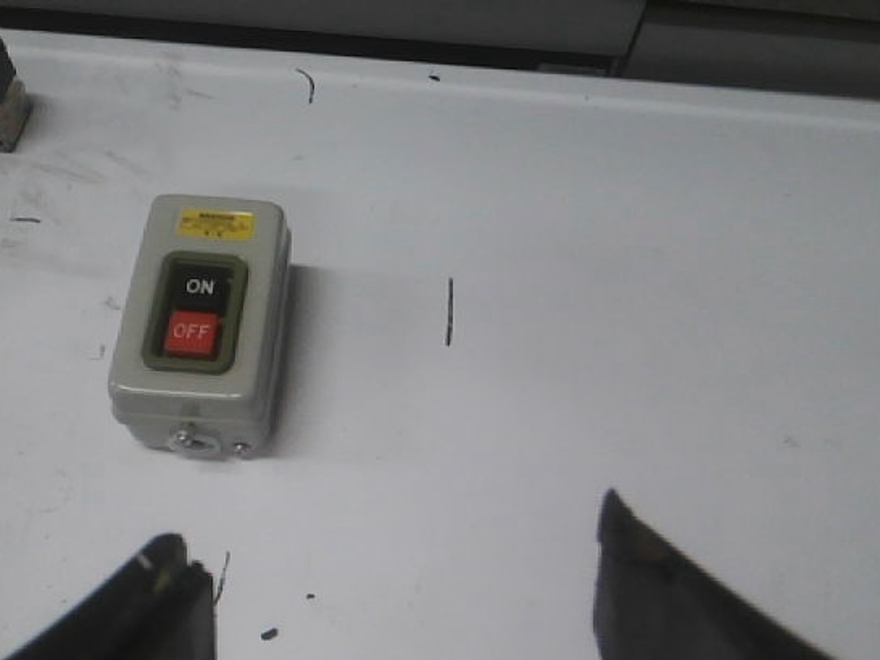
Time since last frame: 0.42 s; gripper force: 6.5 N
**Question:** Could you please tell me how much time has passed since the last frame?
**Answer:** It has been 0.42 s since the last frame.

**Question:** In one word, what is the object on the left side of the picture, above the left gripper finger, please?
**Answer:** Switch

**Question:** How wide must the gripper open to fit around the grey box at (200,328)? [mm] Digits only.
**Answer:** 60

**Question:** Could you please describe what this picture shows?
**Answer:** A grey switch box with a black ON button and a red OFF button sits on a scuffed white surface, with two dark gripper fingers at the bottom edge.

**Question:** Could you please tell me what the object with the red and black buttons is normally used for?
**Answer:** Turning electrical equipment on and off

